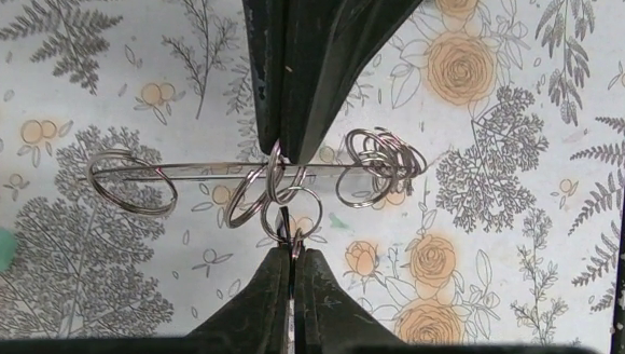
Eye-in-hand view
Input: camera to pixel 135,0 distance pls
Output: Approximately 9.2 inches.
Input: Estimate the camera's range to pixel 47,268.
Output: Approximately 8.7 inches.
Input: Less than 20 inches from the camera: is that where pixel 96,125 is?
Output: Yes.
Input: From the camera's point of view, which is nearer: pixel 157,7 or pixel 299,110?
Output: Pixel 299,110.
